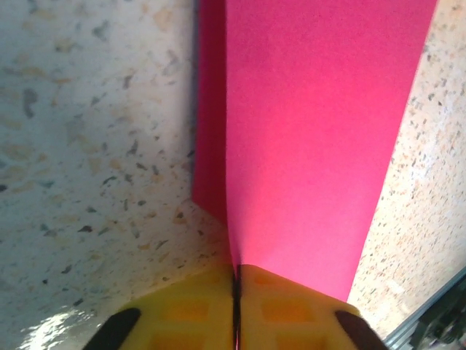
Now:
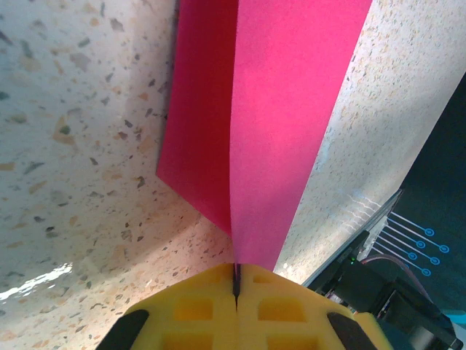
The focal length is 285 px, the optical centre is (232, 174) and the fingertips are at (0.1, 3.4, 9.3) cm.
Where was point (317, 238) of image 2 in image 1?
[424, 265]
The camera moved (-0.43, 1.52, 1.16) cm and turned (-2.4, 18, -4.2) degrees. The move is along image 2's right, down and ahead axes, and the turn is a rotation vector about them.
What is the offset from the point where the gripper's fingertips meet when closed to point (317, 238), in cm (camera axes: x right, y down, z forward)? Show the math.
In image 1: (424, 265)
Lens distortion: small, but there's too little parallax to triangulate reliably
Depth by eye ≈ 26.5 cm
Right of the camera = (x − centre x) × depth / focal length = (317 − 232) × 26.5 / 285 = 7.9 cm
Down from the camera = (y − centre y) × depth / focal length = (238 − 174) × 26.5 / 285 = 6.0 cm
From the fingertips = (right, down, depth) − fingertips = (7.9, 6.0, 26.5) − (0.1, 3.4, 9.3) = (7.8, 2.6, 17.2) cm
Is that point where the fingertips would close? no
